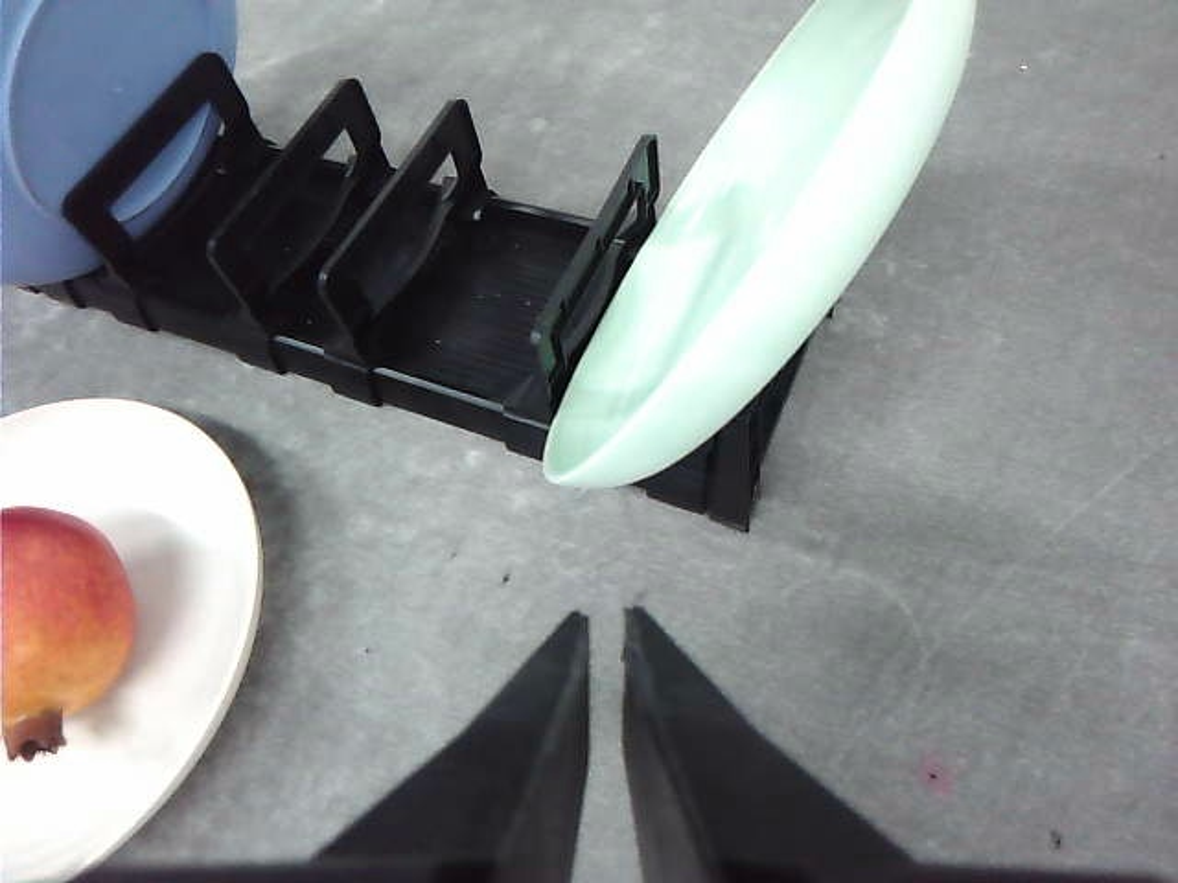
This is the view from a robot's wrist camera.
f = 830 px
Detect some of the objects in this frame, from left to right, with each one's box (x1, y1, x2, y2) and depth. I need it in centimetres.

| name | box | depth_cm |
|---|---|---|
| white plate | [0, 399, 261, 883] | 35.0 |
| blue plate | [0, 0, 236, 283] | 31.7 |
| black dish rack | [35, 53, 803, 530] | 36.8 |
| light green bowl | [545, 0, 974, 487] | 27.2 |

